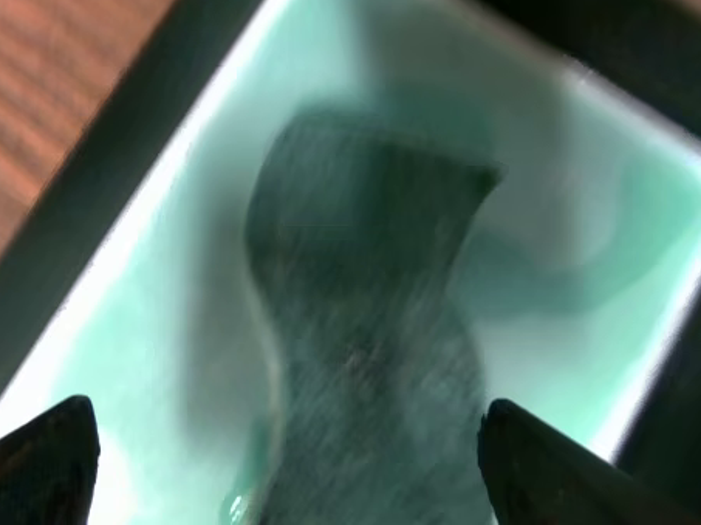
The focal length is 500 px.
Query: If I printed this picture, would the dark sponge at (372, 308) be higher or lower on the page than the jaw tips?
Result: Higher.
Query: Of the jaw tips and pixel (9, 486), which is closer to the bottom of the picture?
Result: Pixel (9, 486).
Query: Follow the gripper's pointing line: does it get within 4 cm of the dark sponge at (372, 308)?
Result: Yes.
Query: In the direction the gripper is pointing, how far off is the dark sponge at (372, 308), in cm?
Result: 3.7
